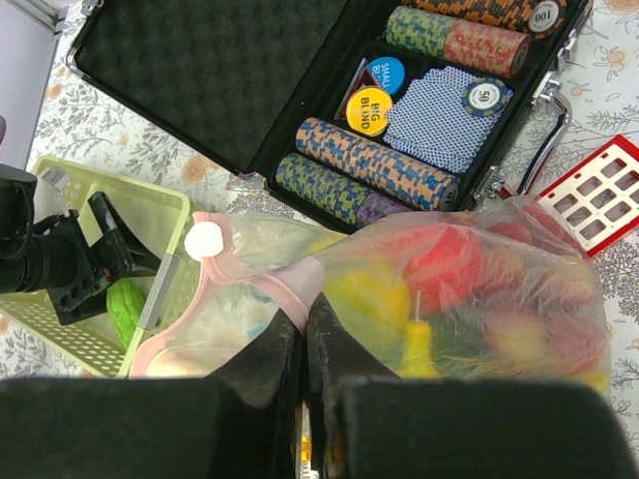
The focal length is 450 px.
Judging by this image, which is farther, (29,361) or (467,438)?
(29,361)

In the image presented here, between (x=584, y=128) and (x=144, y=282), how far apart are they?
47.9cm

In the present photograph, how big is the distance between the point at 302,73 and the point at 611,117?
11.81 inches

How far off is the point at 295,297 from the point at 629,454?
10.1cm

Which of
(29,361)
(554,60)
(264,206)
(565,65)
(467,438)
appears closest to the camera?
(467,438)

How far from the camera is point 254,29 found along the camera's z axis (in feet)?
1.495

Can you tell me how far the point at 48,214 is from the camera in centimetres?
47.2

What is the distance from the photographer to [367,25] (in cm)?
48.6

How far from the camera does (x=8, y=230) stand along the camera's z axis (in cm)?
36.7

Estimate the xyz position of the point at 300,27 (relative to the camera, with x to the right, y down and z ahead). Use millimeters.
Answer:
(-20, -226, 478)

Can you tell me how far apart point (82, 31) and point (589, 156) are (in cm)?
43.7

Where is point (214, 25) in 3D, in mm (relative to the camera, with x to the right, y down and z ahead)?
(-103, -209, 436)

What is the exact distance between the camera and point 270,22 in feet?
1.516

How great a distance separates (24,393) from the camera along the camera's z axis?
33 millimetres

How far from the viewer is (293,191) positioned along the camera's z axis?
46.9 cm

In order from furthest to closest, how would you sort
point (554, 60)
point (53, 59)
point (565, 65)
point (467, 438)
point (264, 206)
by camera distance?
1. point (53, 59)
2. point (264, 206)
3. point (565, 65)
4. point (554, 60)
5. point (467, 438)

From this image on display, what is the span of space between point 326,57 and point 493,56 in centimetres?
17.5

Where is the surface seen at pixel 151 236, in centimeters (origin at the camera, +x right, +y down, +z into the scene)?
(-22.0, -0.4, 58.0)

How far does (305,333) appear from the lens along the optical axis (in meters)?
0.114

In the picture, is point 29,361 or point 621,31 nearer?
point 621,31

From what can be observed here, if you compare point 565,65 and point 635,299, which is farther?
point 565,65

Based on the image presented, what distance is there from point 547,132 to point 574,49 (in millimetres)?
86

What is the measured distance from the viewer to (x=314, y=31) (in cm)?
48.6
